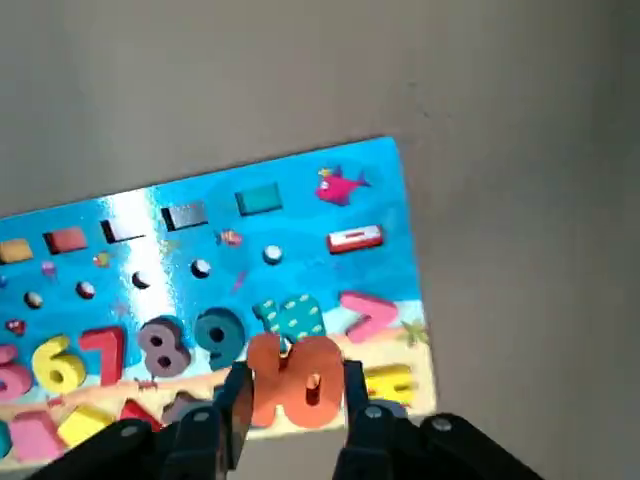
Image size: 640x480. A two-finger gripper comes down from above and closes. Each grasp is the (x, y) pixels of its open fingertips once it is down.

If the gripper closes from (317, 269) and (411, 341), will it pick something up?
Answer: Yes

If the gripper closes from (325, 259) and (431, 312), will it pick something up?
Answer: No

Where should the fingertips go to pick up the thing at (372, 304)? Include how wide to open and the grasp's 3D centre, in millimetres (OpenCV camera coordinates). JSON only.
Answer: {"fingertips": [[313, 279], [415, 335]], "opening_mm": 76, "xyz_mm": [28, 42, 248]}

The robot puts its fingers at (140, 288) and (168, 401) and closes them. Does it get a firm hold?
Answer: Yes

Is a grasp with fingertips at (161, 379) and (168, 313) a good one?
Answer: Yes

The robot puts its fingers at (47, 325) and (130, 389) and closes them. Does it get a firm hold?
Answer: No

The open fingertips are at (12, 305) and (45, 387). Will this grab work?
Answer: No

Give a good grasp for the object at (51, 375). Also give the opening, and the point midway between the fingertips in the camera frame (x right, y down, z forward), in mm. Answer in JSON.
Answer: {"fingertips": [[43, 331], [80, 393]], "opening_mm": 53, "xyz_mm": [-184, 86, 273]}

